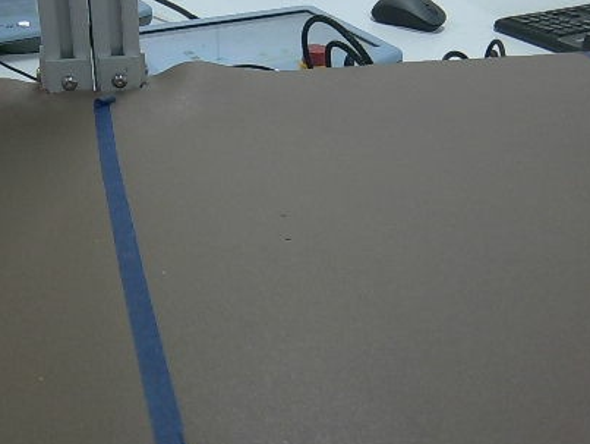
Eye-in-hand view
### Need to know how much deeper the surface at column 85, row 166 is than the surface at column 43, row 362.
12.6 cm.

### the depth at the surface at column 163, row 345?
25.6 cm.

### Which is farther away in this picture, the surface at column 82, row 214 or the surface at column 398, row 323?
The surface at column 82, row 214.

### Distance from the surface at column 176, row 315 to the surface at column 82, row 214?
9.0 cm.

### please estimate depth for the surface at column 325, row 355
25.8 cm.

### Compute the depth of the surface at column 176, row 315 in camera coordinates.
27.0 cm.

